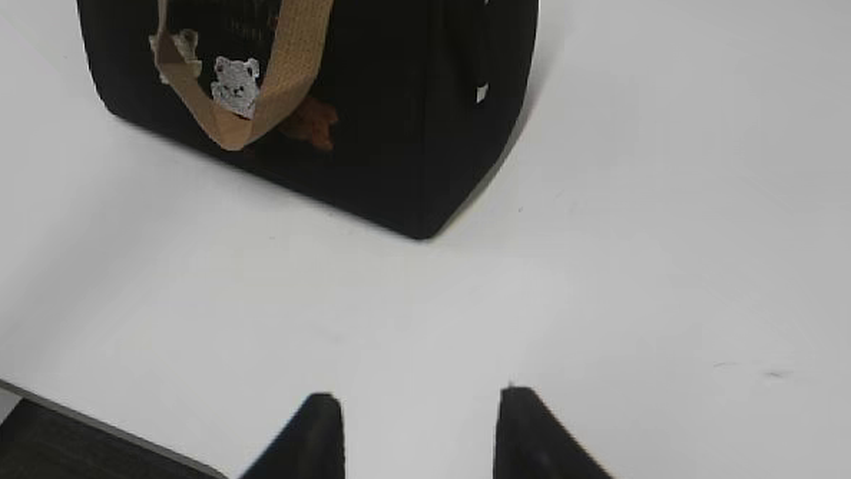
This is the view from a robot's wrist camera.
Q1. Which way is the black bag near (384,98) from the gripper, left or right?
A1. left

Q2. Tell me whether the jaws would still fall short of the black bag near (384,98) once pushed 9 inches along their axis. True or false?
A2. true

